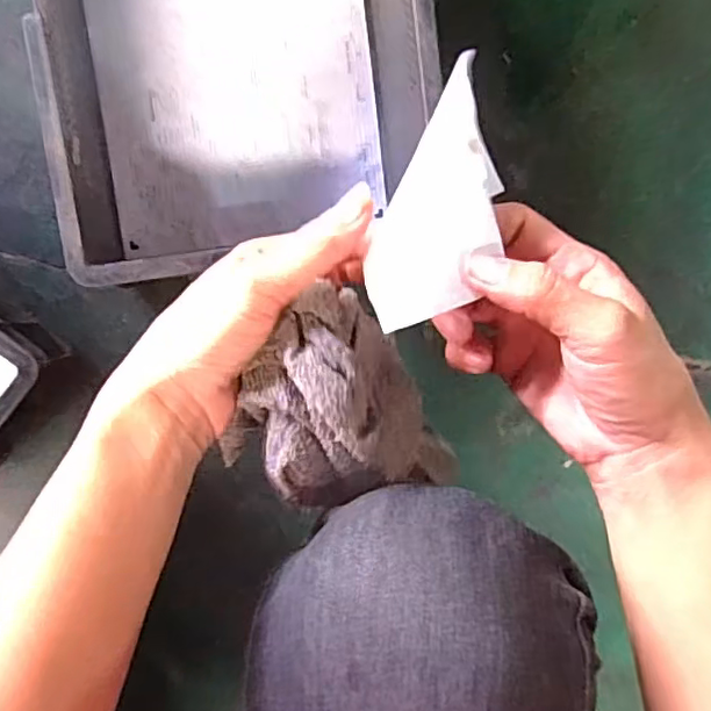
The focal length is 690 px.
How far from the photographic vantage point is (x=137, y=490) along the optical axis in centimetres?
25.6

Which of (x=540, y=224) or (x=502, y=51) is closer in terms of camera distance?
(x=540, y=224)

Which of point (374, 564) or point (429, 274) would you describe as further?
point (429, 274)

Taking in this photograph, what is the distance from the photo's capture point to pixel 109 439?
25.2 cm

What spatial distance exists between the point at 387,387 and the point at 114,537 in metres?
0.129

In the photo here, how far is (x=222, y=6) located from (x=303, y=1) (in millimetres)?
63

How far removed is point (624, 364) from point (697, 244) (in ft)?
1.307

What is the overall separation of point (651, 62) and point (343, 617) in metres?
0.528

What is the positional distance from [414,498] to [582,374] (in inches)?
3.15

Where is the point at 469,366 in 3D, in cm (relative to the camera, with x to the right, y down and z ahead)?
(4.8, 0.6, 30.3)

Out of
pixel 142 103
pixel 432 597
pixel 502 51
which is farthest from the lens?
pixel 502 51

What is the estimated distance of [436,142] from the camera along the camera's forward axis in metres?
0.270

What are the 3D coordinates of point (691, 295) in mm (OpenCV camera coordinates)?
(278, -47, 601)

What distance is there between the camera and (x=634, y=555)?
0.947ft

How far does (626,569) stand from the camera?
0.962ft

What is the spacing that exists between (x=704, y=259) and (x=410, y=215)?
1.395 ft

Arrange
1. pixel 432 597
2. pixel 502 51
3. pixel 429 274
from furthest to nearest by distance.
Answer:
pixel 502 51 → pixel 429 274 → pixel 432 597

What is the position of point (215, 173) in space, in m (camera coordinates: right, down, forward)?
(-0.110, -0.138, 0.528)

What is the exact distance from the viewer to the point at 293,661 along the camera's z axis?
9.94 inches

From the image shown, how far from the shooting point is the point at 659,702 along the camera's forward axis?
0.292m

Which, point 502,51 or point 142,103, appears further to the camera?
point 502,51

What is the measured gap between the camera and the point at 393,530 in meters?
0.252

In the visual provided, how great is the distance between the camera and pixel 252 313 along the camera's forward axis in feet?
0.849
